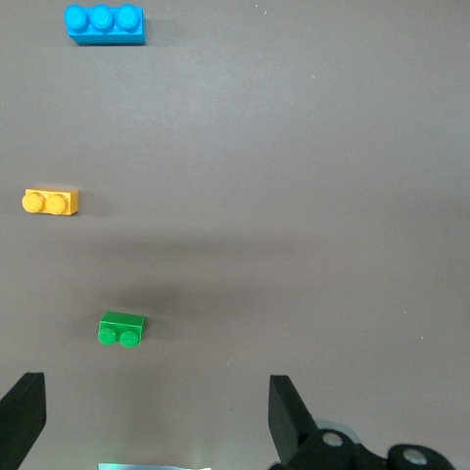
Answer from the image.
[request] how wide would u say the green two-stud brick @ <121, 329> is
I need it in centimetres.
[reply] Roughly 4.4 centimetres.
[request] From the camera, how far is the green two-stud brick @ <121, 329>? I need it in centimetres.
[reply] The camera is 54.4 centimetres from the green two-stud brick @ <121, 329>.
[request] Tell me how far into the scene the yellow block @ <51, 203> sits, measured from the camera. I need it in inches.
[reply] That's 20.0 inches.
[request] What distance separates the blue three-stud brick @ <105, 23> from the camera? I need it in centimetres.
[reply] The camera is 45.0 centimetres from the blue three-stud brick @ <105, 23>.
